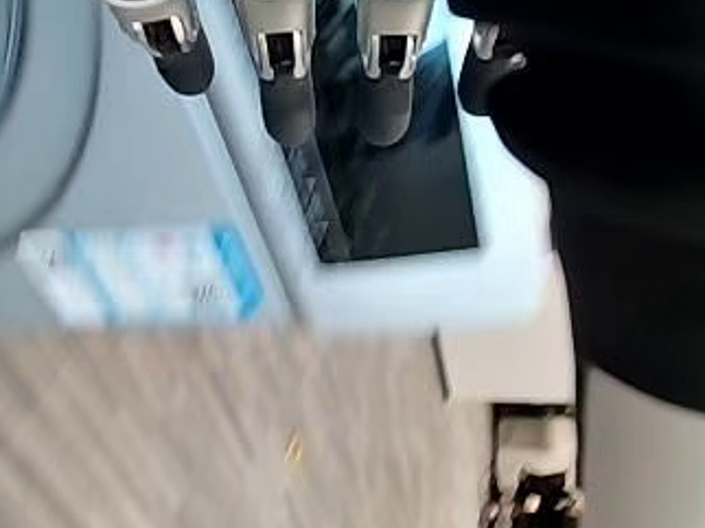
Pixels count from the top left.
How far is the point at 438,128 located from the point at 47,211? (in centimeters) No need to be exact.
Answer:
22
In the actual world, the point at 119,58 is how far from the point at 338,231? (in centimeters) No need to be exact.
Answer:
13
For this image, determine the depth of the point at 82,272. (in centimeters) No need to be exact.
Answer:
40
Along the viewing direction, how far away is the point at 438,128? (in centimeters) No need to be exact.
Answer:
30
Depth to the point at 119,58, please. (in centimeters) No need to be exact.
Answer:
30
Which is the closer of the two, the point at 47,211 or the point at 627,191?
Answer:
point at 627,191
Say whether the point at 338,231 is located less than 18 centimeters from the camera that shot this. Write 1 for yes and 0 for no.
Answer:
0
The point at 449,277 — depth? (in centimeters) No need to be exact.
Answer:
36
